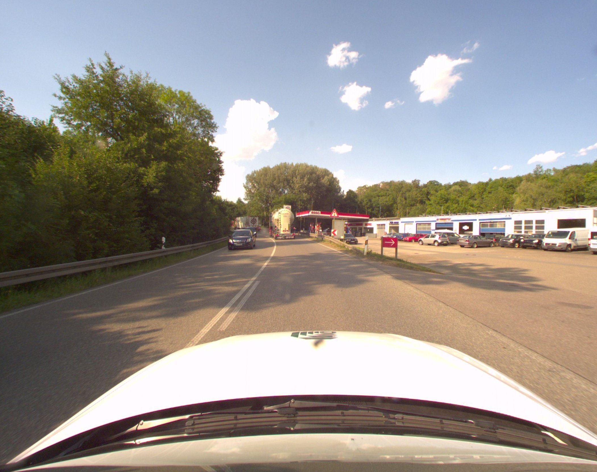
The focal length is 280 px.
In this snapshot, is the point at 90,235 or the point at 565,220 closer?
the point at 90,235

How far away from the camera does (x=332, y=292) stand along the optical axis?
6.53 meters

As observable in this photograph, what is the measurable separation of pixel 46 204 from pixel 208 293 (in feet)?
20.3

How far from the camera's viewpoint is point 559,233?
2667cm

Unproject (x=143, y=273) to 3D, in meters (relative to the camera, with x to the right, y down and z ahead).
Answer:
(-5.56, 1.33, 10.27)

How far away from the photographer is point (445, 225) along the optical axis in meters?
44.8

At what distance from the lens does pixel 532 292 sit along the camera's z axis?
305 inches

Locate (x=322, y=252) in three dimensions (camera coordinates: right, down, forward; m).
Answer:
(1.51, 0.96, 16.79)

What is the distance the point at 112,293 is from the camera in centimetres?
713

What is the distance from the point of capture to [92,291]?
7.37 m

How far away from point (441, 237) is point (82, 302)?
35430mm

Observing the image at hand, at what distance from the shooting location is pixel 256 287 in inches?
283

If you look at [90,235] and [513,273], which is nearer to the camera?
[90,235]

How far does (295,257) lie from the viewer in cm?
1430

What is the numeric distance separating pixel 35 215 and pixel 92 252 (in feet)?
7.88

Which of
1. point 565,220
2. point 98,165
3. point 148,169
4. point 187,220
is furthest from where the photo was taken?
point 565,220

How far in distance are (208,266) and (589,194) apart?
332ft

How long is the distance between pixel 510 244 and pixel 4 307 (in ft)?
124

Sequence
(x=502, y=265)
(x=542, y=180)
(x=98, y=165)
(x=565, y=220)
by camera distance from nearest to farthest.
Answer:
(x=98, y=165) < (x=502, y=265) < (x=565, y=220) < (x=542, y=180)

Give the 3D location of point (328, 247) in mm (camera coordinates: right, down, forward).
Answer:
(2256, 815, 20152)

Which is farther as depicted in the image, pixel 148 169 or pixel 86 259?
pixel 148 169

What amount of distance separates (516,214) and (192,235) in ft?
125

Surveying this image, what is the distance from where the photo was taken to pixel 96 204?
36.6 ft
